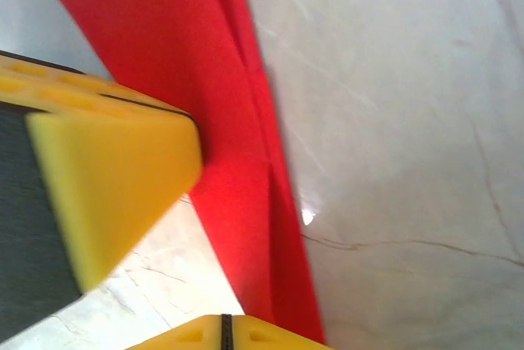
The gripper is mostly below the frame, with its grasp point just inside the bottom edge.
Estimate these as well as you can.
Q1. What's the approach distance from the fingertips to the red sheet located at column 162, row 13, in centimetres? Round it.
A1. 3 cm ahead.

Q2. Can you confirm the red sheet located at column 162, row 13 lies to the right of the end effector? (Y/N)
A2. N

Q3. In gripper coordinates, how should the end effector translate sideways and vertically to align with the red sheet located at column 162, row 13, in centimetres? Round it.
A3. It's 2 cm to the left and 7 cm up.

